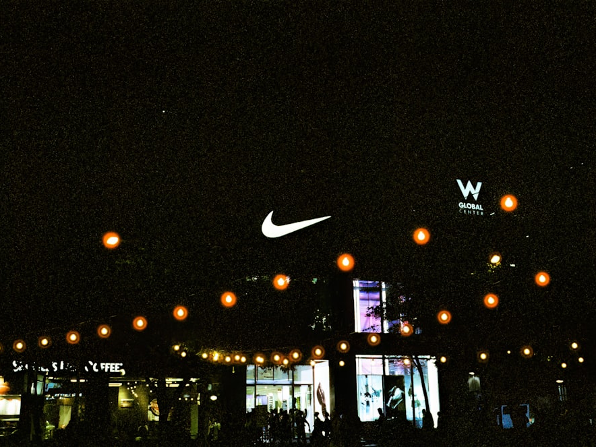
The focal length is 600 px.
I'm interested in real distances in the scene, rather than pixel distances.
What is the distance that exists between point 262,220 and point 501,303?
8.23 meters

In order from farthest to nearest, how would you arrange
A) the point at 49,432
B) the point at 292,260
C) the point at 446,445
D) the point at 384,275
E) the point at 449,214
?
1. the point at 449,214
2. the point at 49,432
3. the point at 384,275
4. the point at 446,445
5. the point at 292,260

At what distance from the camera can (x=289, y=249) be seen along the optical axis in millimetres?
12258

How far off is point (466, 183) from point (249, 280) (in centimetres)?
3956

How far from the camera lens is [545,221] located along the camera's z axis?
17.3m

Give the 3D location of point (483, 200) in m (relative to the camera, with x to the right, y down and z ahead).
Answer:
(15.96, -1.97, 51.33)

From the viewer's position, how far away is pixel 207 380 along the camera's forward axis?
24.4m

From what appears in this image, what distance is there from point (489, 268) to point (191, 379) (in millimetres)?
15044

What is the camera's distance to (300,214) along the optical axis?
1243cm

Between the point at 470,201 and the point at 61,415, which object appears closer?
the point at 61,415

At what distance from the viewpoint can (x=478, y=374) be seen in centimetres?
1924

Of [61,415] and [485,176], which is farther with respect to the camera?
[485,176]

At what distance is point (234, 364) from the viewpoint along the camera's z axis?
1054 inches

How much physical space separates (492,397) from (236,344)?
9550 millimetres

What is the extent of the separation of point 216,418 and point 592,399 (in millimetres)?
19350

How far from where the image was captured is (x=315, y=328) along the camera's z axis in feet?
95.6

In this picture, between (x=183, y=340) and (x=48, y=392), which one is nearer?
(x=183, y=340)

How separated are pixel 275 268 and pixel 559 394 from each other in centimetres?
2610

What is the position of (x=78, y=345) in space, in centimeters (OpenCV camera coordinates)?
(-652, 363, 1777)

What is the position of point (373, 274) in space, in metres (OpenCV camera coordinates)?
(2.26, 1.53, 17.78)

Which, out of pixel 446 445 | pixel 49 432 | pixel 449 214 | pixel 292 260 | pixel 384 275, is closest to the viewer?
pixel 292 260

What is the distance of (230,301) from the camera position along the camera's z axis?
37.1ft

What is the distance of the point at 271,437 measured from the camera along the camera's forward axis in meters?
22.4
